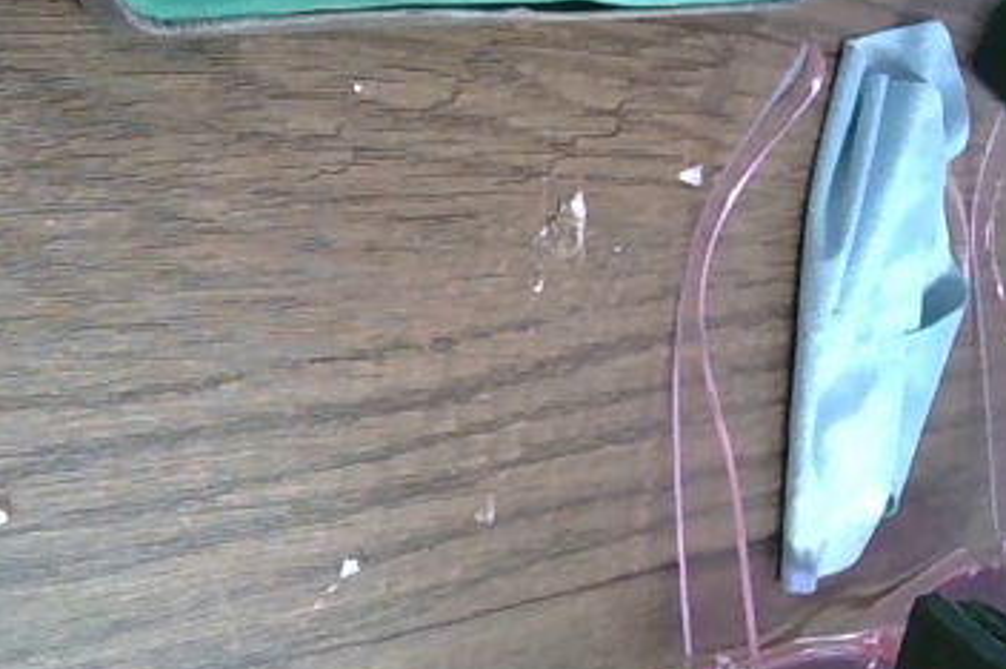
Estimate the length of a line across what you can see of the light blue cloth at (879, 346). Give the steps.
Real size ≈ 14.1 cm
Edge pixels: (867, 543), (900, 30)
Size in the image = √((900 − 867)² + (543 − 30)²) = 514 px
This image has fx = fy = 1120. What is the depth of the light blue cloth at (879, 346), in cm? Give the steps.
Distance = focal length × real size / size in the image = 1120 × 14.1 / 514 = 30.7 cm
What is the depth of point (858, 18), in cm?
28.3
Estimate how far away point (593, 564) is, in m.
0.249
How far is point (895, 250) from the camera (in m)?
0.294
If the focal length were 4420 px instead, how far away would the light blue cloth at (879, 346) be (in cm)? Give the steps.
Distance = focal length × real size / size in the image = 4420 × 14.1 / 514 = 121.2 cm
